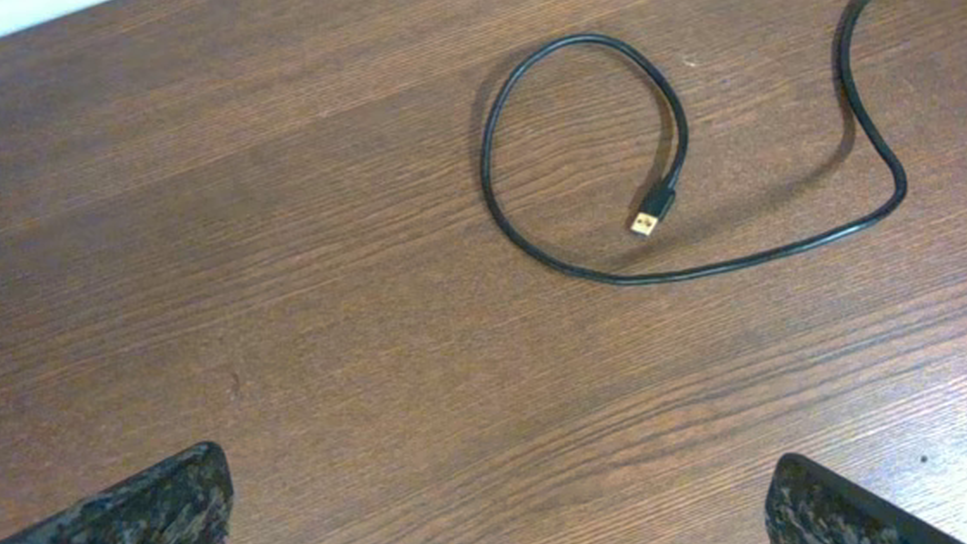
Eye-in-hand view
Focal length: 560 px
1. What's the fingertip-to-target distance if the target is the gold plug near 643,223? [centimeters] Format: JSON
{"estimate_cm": 26.1}
